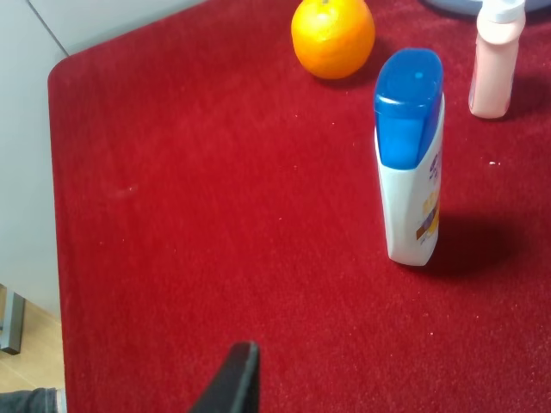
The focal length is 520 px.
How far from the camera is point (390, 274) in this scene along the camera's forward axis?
361 mm

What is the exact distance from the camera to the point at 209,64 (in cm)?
52.2

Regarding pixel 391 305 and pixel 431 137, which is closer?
pixel 431 137

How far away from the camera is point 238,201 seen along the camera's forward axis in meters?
0.42

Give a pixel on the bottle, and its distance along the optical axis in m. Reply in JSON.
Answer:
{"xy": [412, 164], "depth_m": 0.270}

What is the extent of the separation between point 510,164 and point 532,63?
0.10m

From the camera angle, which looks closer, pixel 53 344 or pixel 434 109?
pixel 434 109

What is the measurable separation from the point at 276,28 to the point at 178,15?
0.12 meters

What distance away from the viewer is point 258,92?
48.5 cm

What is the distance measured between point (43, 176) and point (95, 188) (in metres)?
0.31

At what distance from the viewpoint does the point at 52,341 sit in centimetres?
130.4

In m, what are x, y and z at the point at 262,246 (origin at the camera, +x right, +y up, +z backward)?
(-0.014, -0.028, -0.395)

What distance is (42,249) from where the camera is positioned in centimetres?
85.8

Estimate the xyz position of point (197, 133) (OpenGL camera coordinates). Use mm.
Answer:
(-76, 69, -475)

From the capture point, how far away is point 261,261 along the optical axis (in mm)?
388

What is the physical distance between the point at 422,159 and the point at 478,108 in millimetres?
171

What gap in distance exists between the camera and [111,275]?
41.6 cm

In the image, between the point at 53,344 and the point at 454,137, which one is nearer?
the point at 454,137
